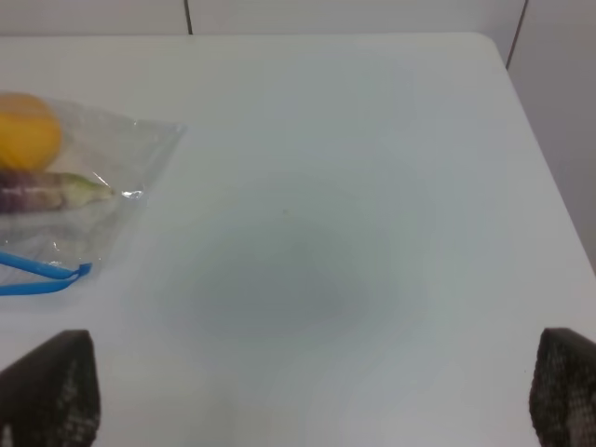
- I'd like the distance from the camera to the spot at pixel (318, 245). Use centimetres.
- Around 45.9 cm.
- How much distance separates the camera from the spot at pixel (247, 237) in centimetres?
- Close to 46.6 cm.
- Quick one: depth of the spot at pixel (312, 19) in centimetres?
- 68.7 cm.
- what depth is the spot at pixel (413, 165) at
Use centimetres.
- Roughly 52.8 cm.
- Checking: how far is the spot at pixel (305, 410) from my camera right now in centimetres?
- 36.2 cm.
